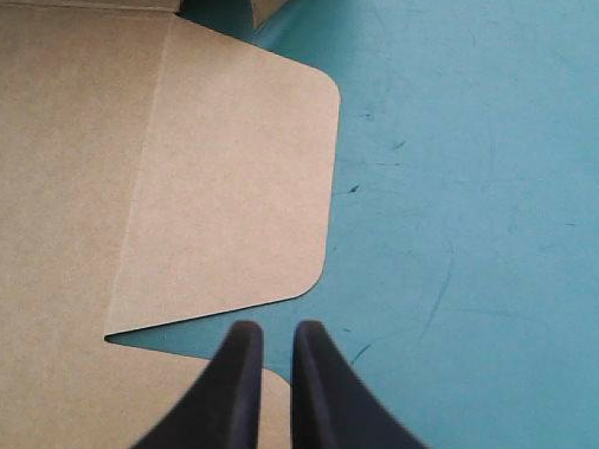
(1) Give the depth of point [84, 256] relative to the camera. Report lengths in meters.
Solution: 0.278 meters
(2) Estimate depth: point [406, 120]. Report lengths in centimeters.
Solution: 30.1 centimeters
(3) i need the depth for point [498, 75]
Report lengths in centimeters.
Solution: 30.9 centimeters
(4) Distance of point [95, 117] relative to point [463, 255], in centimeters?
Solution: 19.7 centimeters
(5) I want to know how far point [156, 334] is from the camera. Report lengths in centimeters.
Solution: 26.8 centimeters
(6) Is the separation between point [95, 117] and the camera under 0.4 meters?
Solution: yes
